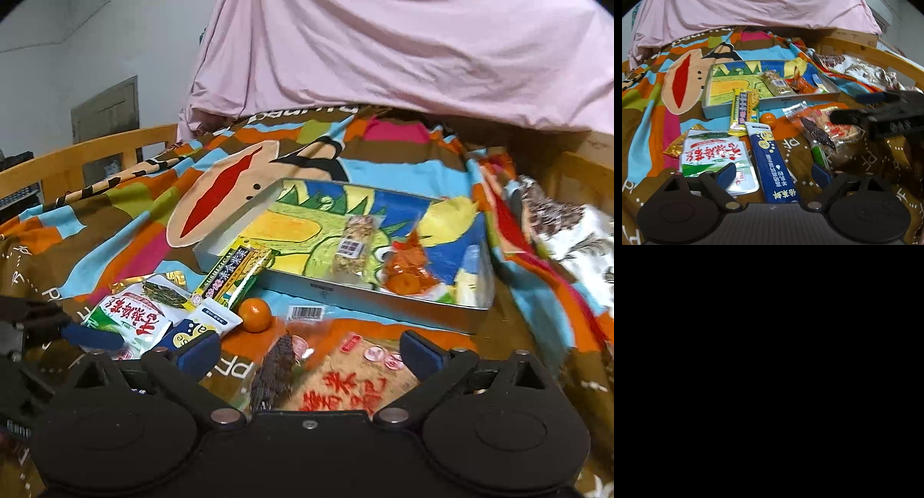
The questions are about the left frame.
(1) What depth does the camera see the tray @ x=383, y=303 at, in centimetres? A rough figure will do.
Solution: 27 centimetres.
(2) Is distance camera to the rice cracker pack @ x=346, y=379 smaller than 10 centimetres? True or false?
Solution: False.
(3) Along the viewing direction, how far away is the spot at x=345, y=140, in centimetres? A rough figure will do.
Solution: 57 centimetres.
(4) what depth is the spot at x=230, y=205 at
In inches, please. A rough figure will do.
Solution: 19 inches.
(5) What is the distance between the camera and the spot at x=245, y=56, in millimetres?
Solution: 786 millimetres.
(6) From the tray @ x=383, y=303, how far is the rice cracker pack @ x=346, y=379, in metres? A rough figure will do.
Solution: 0.10 metres.
